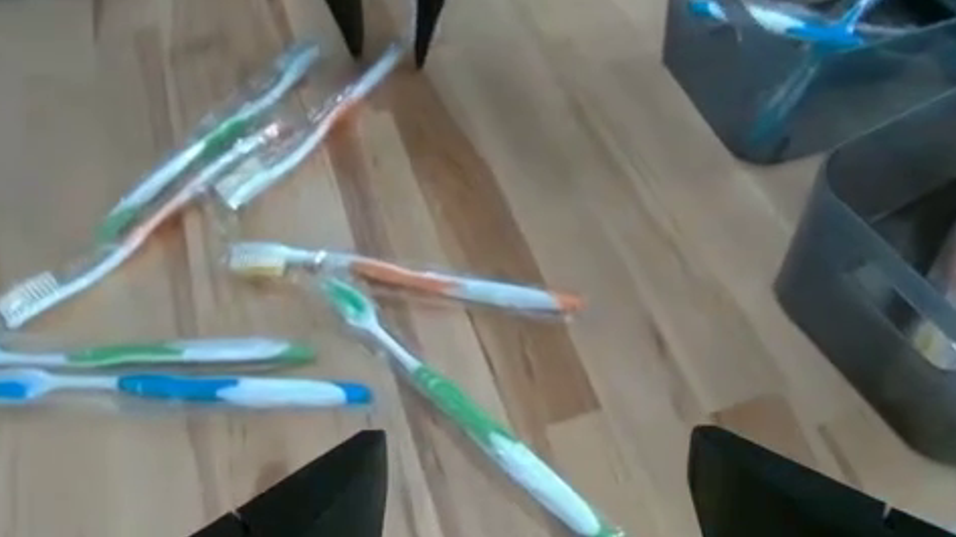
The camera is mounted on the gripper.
The white-and-blue toothbrush at (1, 386) is positioned to the gripper's left.
In the gripper's forward direction, the gap from the tips to the white-and-blue toothbrush at (1, 386) measures 190 millimetres.
